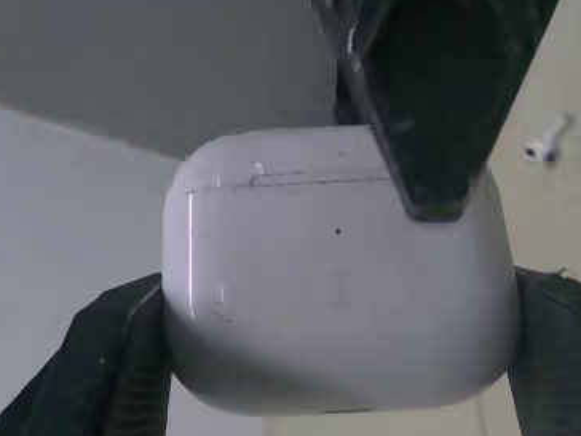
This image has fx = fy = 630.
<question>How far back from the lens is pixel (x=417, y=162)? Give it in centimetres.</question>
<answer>7.4 centimetres.</answer>
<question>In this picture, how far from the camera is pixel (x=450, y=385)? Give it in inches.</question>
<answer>3.3 inches.</answer>
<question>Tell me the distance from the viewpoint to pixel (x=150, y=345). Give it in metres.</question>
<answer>0.081 metres.</answer>
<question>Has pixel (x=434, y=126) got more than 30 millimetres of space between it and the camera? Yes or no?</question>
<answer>Yes.</answer>
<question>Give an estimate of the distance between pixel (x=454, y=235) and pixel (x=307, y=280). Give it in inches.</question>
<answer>0.8 inches.</answer>
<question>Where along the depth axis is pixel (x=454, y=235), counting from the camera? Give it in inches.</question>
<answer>3.4 inches.</answer>
